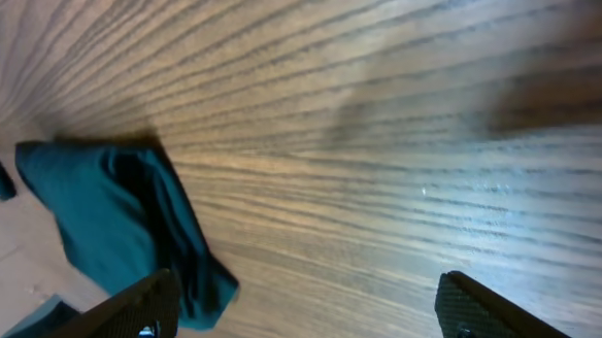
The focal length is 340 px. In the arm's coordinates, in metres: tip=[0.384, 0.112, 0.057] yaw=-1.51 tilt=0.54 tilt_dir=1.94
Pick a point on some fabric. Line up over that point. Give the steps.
Fabric: pixel (107, 187)
Where the gripper would land: (384, 173)
Gap right in the picture ≈ -0.179 m
Gap up in the picture ≈ -0.056 m
Picture right, in the arm's axes = (cos(yaw), sin(yaw)) = (cos(-1.51), sin(-1.51)) = (0.061, -0.998)
Picture up, in the arm's axes = (-sin(yaw), cos(yaw)) = (0.998, 0.061)
Move = gap right × picture right + gap up × picture up = -0.179 × (0.061, -0.998) + (-0.056) × (0.998, 0.061) = (-0.067, 0.175) m
Target = tip + move = (0.384, 0.112) + (-0.067, 0.175) = (0.317, 0.287) m
Length of the move = √((-0.067)² + 0.175²) = 0.187 m
Already lined up (within 0.02 m)? 0.187 ≥ 0.02, so no
